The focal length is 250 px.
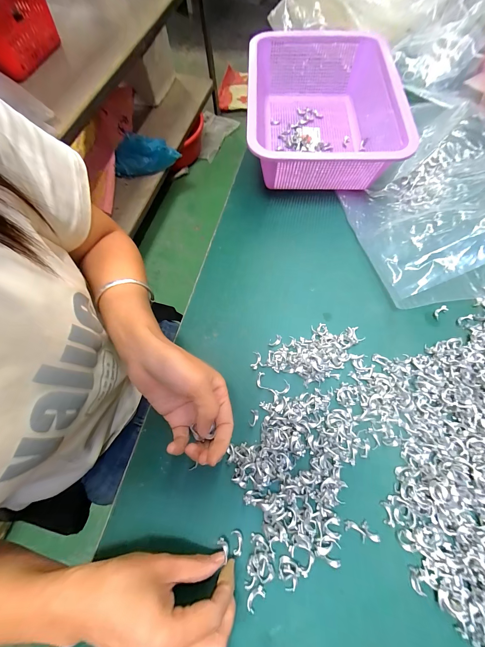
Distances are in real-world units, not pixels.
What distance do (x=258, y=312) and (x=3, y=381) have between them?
0.251m

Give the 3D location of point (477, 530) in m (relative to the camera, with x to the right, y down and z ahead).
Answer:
(0.216, 0.190, 0.230)

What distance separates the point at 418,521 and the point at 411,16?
80.8 cm

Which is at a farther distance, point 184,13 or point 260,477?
point 184,13

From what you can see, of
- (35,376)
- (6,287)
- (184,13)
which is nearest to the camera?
(6,287)

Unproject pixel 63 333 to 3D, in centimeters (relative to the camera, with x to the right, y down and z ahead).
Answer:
(-14.8, 0.9, 20.7)

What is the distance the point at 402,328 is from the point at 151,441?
1.080 feet

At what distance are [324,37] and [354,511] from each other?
26.57 inches

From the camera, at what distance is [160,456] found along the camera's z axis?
0.270m

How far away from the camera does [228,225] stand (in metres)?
0.386

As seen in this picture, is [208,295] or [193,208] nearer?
[208,295]

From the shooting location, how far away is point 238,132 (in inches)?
55.48

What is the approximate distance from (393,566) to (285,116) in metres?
0.635

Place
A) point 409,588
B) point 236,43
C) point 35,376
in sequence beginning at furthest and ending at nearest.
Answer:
1. point 236,43
2. point 409,588
3. point 35,376

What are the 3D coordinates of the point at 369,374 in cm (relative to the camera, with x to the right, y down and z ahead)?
(14.7, 5.9, 29.2)

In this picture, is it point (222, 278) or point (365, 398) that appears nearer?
point (365, 398)

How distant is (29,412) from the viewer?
19.3 centimetres

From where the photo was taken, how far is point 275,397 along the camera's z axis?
28.4 cm

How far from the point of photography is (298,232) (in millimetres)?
376

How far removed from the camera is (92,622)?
0.179m

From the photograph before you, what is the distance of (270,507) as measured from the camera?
237 millimetres

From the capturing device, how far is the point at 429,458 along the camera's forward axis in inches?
10.16

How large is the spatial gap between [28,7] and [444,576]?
5.035 ft
